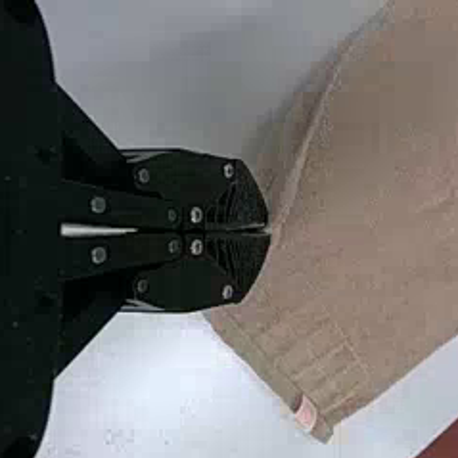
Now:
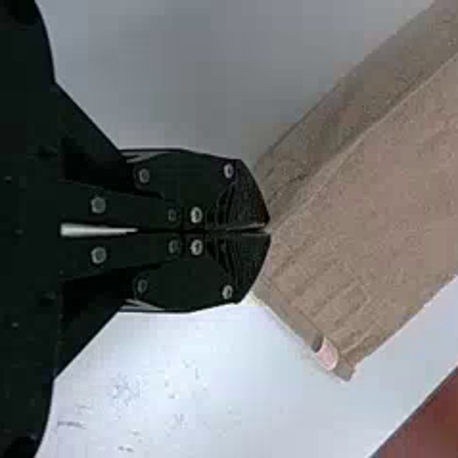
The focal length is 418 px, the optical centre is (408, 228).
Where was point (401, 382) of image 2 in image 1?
[397, 433]
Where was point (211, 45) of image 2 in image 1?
[236, 112]
